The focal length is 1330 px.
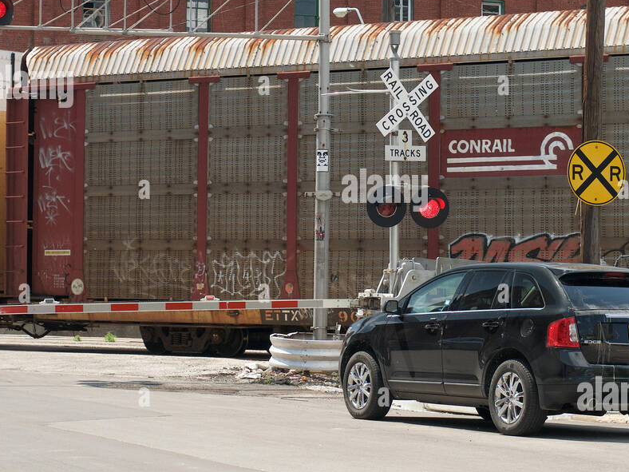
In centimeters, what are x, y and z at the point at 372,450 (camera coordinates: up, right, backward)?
(-182, 49, -1129)

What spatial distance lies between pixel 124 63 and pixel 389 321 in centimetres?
1144

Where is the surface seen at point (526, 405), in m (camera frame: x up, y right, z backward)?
(-1.57, 1.97, -12.27)

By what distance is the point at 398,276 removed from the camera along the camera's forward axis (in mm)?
19731

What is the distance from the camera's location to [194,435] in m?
12.3

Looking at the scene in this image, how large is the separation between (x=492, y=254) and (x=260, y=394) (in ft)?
15.5

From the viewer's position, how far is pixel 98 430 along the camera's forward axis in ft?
41.4

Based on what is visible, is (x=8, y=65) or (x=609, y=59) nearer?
(x=609, y=59)

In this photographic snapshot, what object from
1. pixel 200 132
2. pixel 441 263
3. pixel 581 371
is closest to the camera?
pixel 581 371

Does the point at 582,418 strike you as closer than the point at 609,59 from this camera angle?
Yes

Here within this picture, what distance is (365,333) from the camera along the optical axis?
564 inches

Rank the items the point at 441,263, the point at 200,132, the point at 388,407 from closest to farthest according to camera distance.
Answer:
1. the point at 388,407
2. the point at 441,263
3. the point at 200,132

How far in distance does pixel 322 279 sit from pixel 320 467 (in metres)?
10.3

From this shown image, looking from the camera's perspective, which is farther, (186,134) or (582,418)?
(186,134)

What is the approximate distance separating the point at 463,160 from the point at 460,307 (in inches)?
297

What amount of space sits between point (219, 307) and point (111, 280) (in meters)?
3.63

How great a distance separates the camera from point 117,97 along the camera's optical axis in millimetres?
23875

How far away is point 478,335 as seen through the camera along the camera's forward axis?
42.1 ft

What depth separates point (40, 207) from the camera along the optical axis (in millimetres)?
24561

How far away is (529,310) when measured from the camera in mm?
12392

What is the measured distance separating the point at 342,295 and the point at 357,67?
146 inches

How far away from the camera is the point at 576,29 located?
774 inches

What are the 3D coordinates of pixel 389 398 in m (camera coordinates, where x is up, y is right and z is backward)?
(-1.72, 0.79, -14.09)
